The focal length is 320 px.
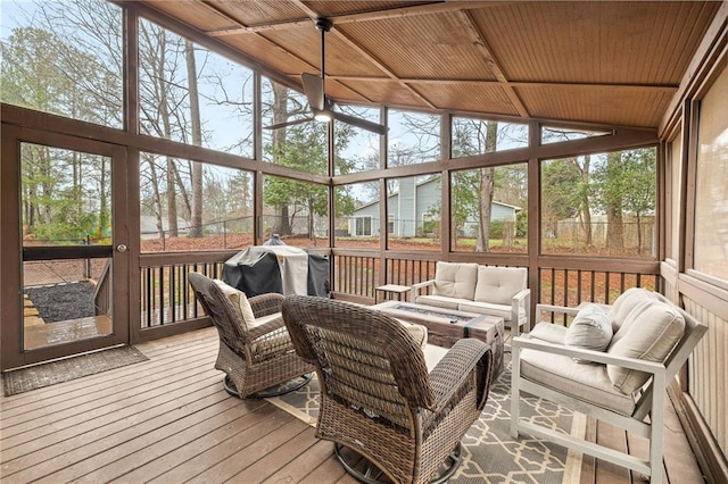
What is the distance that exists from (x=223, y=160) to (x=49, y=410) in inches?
133

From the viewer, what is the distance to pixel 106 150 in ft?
12.0

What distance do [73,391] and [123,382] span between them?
13.5 inches

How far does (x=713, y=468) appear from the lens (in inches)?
69.5

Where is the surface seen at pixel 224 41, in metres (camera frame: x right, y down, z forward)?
(-2.01, -2.90, 4.64)

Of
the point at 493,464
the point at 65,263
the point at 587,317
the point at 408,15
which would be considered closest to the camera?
the point at 493,464

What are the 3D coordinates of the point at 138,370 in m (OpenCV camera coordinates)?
(-2.20, 1.26, 3.14)

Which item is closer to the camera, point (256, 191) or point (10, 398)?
point (10, 398)

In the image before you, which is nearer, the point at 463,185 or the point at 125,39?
the point at 125,39

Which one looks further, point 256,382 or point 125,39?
point 125,39

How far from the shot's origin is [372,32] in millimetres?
3244

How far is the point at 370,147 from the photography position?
236 inches

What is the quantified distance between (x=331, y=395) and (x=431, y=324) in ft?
4.91

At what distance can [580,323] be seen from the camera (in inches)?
87.1

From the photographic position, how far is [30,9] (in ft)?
10.6

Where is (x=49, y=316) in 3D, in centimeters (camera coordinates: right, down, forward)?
(-328, 78, 336)

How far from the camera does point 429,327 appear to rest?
3.12 metres

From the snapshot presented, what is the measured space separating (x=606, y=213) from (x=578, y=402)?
2.94 meters

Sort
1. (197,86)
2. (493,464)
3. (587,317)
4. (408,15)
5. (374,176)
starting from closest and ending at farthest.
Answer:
(493,464) < (587,317) < (408,15) < (197,86) < (374,176)

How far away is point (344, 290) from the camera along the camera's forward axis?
6359 millimetres

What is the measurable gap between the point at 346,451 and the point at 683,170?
3273 millimetres

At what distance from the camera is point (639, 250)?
3803 millimetres

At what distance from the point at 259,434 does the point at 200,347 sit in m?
2.09
